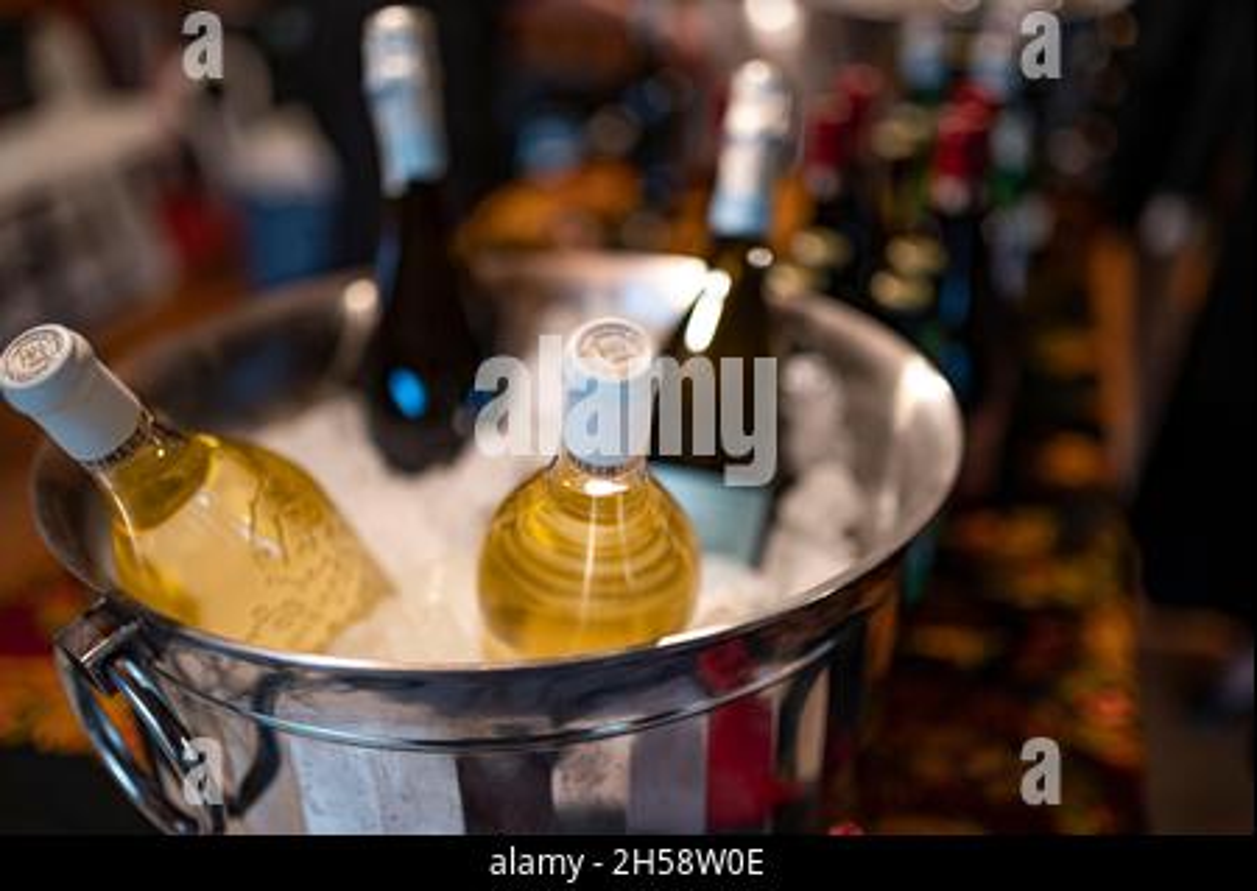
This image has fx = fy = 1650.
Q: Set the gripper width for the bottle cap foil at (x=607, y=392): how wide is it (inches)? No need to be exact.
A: 1 in
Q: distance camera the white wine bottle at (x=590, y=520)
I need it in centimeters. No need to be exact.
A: 60 cm
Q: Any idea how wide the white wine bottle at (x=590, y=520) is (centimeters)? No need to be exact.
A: 7 cm
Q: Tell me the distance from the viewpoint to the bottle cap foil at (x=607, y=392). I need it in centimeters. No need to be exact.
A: 53 cm
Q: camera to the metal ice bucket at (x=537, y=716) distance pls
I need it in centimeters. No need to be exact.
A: 53 cm
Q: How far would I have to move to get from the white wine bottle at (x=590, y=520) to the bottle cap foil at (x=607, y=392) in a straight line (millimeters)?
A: 89 mm
